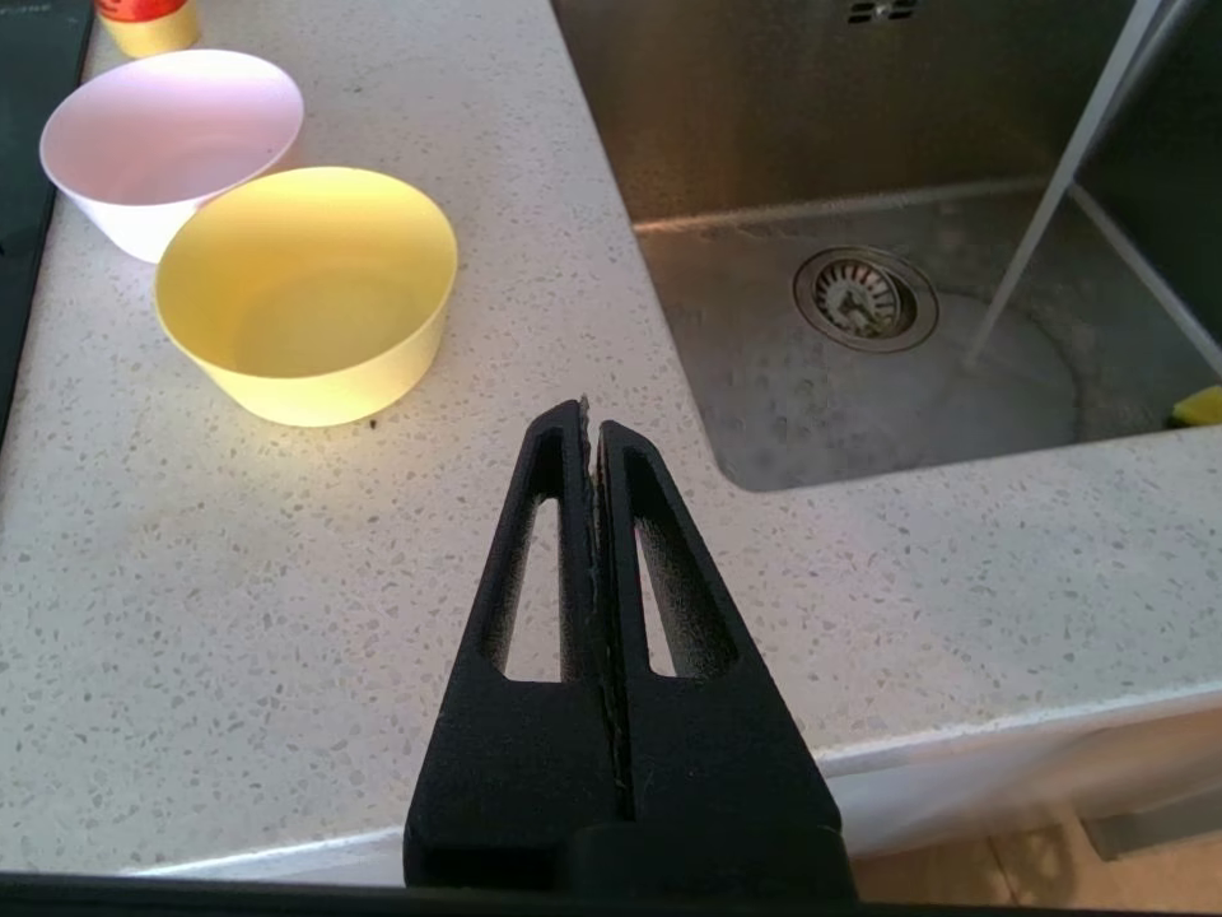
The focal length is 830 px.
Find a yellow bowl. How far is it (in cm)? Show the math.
Pixel: (311, 291)
Edge pixels: (220, 386), (413, 187)
Size in pixels = sqrt((413 - 220)^2 + (386 - 187)^2) = 277 px
True size ≈ 11.4 cm
Depth = focal length * true size / size in pixels = 830 * 11.4 / 277 = 34.2 cm
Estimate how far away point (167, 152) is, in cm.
42.7
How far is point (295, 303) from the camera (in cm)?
36.5
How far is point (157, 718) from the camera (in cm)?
27.7
